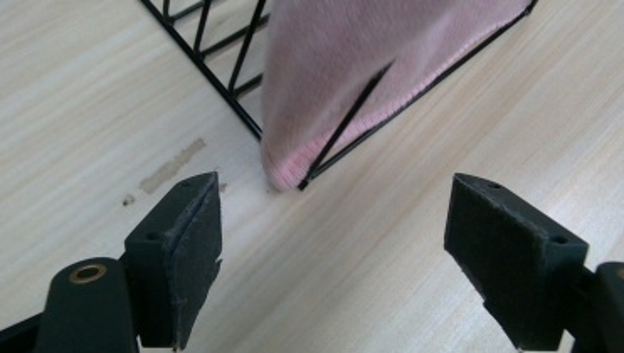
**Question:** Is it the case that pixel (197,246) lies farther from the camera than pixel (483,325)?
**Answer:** No

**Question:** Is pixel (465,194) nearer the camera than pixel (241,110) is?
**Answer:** Yes

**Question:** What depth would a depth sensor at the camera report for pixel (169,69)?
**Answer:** Depth: 206 mm.

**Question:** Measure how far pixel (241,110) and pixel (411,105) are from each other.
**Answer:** Roughly 96 mm.

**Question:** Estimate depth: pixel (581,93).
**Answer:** 221 mm.

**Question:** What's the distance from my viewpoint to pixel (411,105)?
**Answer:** Pixel (411,105) sits about 209 mm away.

